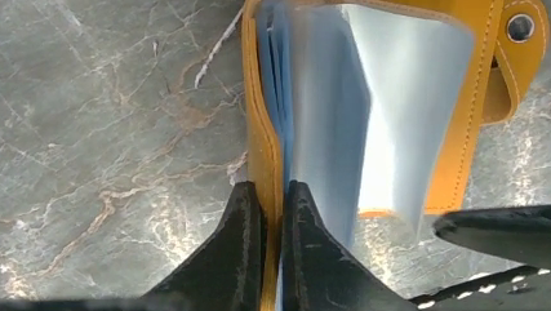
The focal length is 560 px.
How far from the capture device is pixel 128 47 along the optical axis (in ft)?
0.58

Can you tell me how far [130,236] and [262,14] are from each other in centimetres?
11.2

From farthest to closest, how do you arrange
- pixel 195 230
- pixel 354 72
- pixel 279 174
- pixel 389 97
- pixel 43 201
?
1. pixel 195 230
2. pixel 43 201
3. pixel 389 97
4. pixel 354 72
5. pixel 279 174

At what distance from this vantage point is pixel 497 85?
0.20m

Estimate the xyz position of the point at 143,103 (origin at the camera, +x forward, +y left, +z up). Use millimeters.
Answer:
(191, 45, 18)

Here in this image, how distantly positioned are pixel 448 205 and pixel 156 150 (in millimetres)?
118

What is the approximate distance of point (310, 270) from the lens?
0.289ft

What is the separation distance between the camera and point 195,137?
20.3cm

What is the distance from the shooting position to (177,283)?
8.5 cm

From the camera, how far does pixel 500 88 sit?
205 millimetres

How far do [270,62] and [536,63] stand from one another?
0.11 meters

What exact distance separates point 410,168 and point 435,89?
32 mm

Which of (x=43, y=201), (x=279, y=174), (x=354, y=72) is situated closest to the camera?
(x=279, y=174)

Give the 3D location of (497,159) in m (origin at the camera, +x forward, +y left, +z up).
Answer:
(0.236, -0.094, -0.002)

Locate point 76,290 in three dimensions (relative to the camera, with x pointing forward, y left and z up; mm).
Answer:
(237, 83, -57)

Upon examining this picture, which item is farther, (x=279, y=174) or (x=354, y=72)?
(x=354, y=72)

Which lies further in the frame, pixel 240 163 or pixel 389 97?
pixel 240 163

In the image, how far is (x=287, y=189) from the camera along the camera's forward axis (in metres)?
0.13

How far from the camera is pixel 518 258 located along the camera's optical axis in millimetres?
159

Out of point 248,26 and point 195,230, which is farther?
point 195,230

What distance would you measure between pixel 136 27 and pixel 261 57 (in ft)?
0.17

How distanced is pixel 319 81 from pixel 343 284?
8.1 cm

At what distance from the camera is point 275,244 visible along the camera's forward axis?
10.0 centimetres
